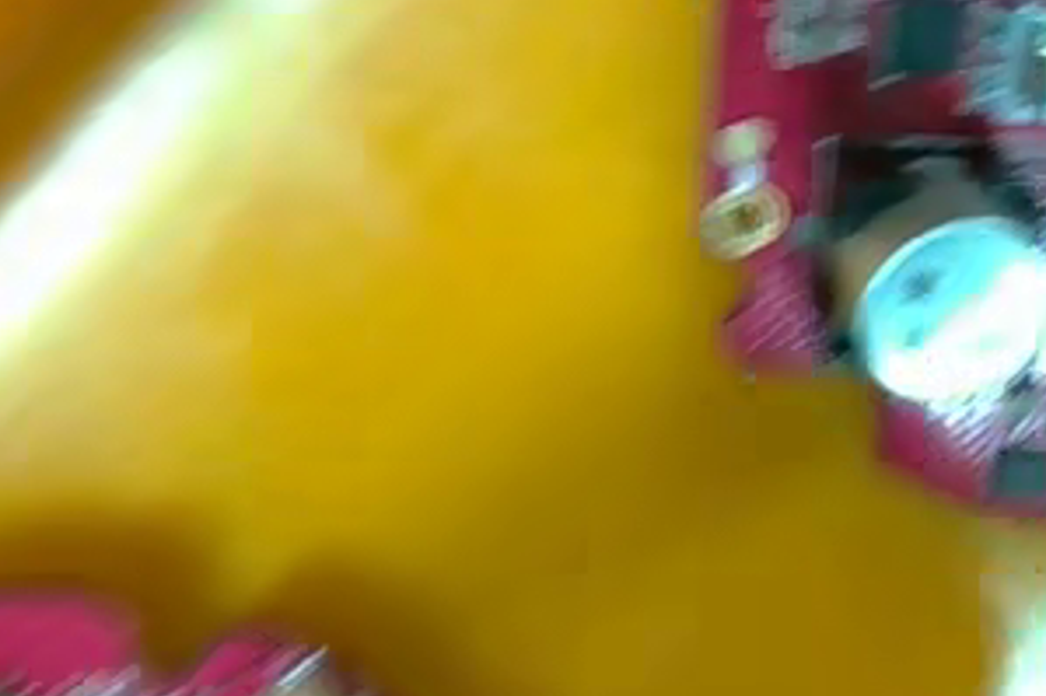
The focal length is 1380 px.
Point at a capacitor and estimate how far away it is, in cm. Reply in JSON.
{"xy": [942, 295], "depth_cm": 10.6}
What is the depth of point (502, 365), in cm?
12.9
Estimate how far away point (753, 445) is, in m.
0.134
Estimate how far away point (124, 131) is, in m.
0.119
